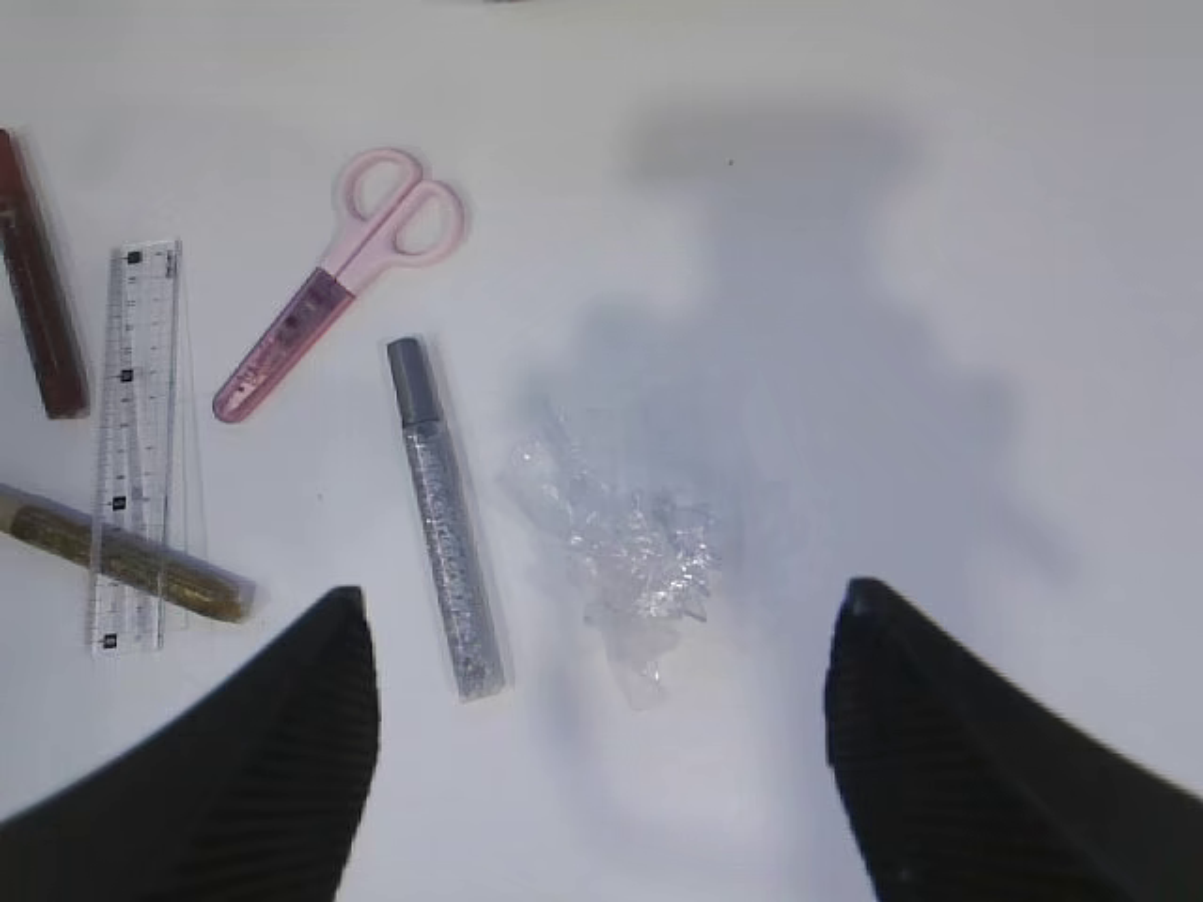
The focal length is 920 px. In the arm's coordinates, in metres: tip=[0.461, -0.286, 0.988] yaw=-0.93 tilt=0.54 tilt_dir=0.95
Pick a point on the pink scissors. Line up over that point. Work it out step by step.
Pink scissors: pixel (369, 243)
Spot straight below the gripper: (691, 536)
Offset right in the image ≈ -0.120 m
Offset up in the image ≈ 0.110 m
Image right, in the arm's axes = (cos(yaw), sin(yaw)) = (cos(-0.93), sin(-0.93)) = (0.598, -0.802)
Image up, in the arm's axes = (-sin(yaw), cos(yaw)) = (0.802, 0.598)
Move = offset right * image right + offset up * image up = -0.120 * (0.598, -0.802) + 0.110 * (0.802, 0.598) = (0.016, 0.162) m
Goal = tip + move = (0.461, -0.286) + (0.016, 0.162) = (0.477, -0.124) m
Distance to move = sqrt(0.016^2 + 0.162^2) = 0.163 m
Lined up already (within 0.02 m)? 0.163 >= 0.02, so no
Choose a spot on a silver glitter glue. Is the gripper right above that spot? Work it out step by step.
Silver glitter glue: pixel (478, 668)
Spot straight below the gripper: (691, 536)
Offset right in the image ≈ -0.072 m
Offset up in the image ≈ -0.043 m
Image right, in the arm's axes = (cos(yaw), sin(yaw)) = (cos(-0.93), sin(-0.93)) = (0.598, -0.802)
Image up, in the arm's axes = (-sin(yaw), cos(yaw)) = (0.802, 0.598)
Move = offset right * image right + offset up * image up = -0.072 * (0.598, -0.802) + (-0.043) * (0.802, 0.598) = (-0.078, 0.032) m
Goal = tip + move = (0.461, -0.286) + (-0.078, 0.032) = (0.383, -0.254) m
Distance to move = sqrt((-0.078)^2 + 0.032^2) = 0.084 m
Lined up (within 0.02 m)? 0.084 >= 0.02, so no
